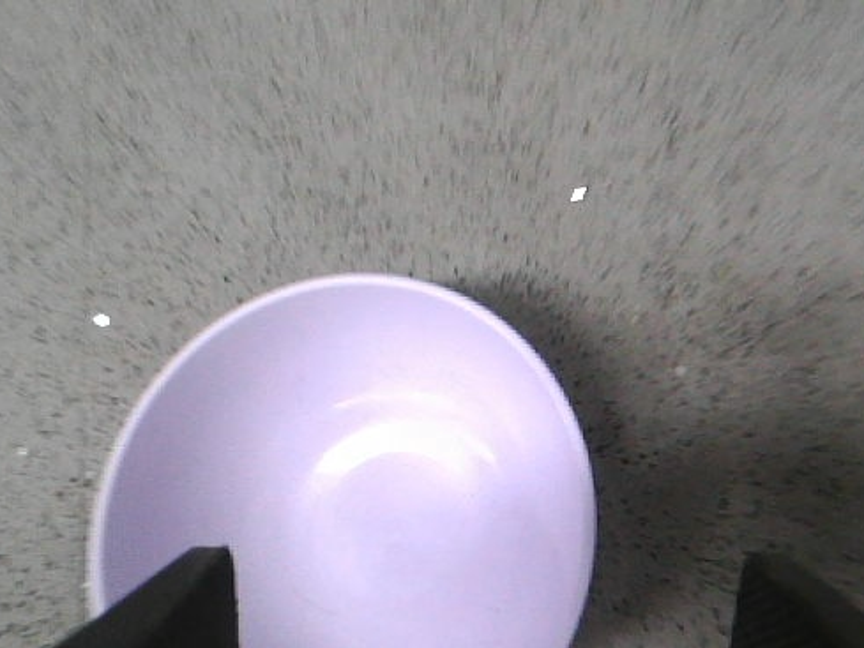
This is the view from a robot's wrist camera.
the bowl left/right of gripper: Left
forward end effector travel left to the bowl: 0.137 m
